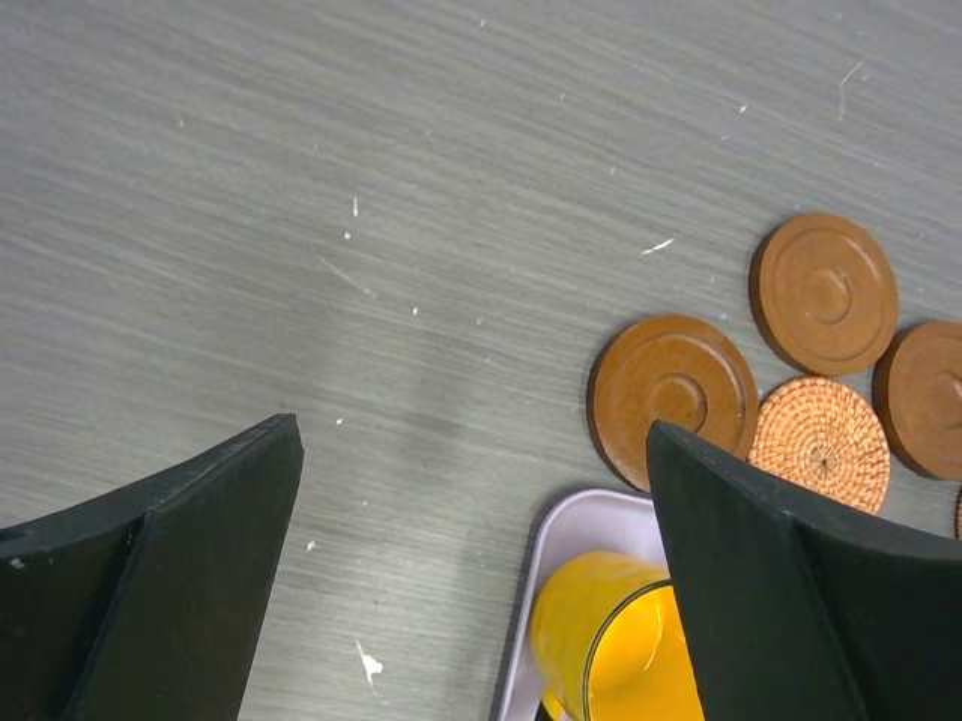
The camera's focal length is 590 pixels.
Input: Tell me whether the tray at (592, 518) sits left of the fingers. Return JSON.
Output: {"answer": false}
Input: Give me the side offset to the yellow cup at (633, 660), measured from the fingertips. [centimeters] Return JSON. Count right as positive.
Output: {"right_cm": 8.4}
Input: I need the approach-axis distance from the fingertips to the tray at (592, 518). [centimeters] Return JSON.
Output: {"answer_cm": 6.1}
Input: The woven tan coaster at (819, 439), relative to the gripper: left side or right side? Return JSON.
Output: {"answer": "right"}
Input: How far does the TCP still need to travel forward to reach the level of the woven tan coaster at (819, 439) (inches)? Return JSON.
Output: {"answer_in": 4.7}
